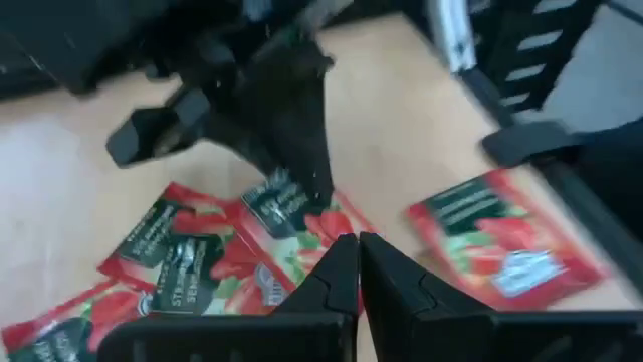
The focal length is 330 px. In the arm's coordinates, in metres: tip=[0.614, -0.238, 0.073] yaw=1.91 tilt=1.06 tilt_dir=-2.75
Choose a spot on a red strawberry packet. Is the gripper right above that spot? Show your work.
Red strawberry packet: at (518, 265)
Where the gripper would land: (356, 309)
Gap right in the picture ~ 0.080 m
Gap up in the picture ~ 0.015 m
Picture right, in the arm's axes = (cos(yaw), sin(yaw)) = (cos(1.91), sin(1.91)) = (-0.333, 0.943)
Picture up, in the arm's axes = (-sin(yaw), cos(yaw)) = (-0.943, -0.333)
Move = gap right * picture right + gap up * picture up = 0.080 * (-0.333, 0.943) + 0.015 * (-0.943, -0.333) = (-0.041, 0.070) m
New position = tip + move = (0.614, -0.238) + (-0.041, 0.070) = (0.573, -0.168) m
Distance to move = sqrt((-0.041)**2 + 0.070**2) = 0.081 m
Lined up (within 0.02 m)? 0.081 >= 0.02, so no
